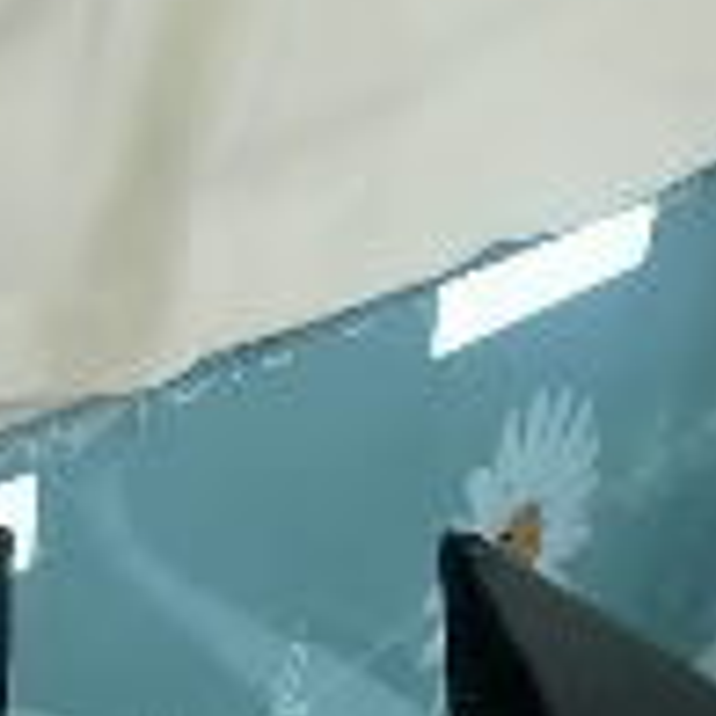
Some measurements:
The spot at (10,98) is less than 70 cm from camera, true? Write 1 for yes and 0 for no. 1
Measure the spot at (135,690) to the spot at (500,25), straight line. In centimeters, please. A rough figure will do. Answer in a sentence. I'd say 19 cm.
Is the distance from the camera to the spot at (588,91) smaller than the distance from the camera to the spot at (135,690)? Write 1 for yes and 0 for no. 0
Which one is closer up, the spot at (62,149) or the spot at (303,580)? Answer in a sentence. The spot at (62,149) is closer.
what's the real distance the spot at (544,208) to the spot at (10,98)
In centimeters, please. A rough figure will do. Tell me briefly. Estimated: 23 cm.
